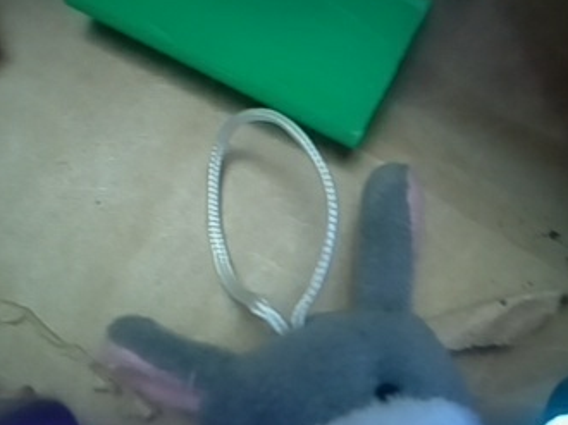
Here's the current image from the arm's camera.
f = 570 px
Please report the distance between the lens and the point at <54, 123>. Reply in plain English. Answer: Its depth is about 10.9 cm.
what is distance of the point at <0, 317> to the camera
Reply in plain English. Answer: Roughly 10.2 cm from the viewpoint.
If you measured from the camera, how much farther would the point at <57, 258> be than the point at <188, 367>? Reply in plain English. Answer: Around 2.1 cm deeper.
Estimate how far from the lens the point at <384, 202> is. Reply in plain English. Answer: Estimated at 9.3 cm.
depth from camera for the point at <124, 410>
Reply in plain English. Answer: Close to 10.0 cm.
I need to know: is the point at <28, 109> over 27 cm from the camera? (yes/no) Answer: No
